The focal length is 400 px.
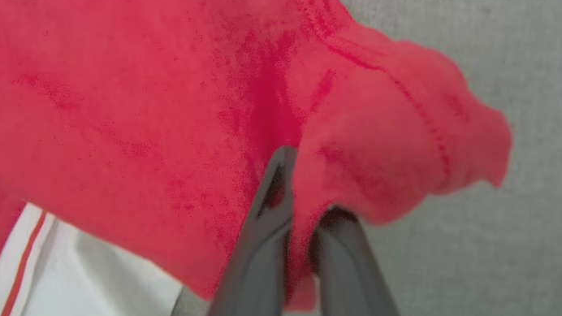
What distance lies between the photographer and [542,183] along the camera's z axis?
5.84 inches

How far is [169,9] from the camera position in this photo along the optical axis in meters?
0.163

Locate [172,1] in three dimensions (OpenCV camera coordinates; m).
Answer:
(-0.045, -0.065, 0.163)

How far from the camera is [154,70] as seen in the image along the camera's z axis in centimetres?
16.6

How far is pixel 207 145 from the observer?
0.160m

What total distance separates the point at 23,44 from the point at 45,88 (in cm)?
2.2

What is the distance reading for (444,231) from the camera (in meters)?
0.152

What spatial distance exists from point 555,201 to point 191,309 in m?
0.150

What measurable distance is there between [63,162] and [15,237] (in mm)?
39

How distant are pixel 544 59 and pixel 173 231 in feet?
0.526

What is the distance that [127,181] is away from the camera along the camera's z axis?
0.164m

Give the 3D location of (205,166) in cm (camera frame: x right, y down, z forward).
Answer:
(-3.0, 0.3, 16.1)

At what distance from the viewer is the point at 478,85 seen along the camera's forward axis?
0.151m

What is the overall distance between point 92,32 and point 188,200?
8.4 cm

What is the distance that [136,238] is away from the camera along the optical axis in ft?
0.525

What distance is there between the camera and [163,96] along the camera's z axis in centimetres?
16.5

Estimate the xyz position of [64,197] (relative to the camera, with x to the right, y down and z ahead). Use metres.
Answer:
(-0.088, 0.016, 0.165)

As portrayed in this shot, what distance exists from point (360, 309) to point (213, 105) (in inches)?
4.42
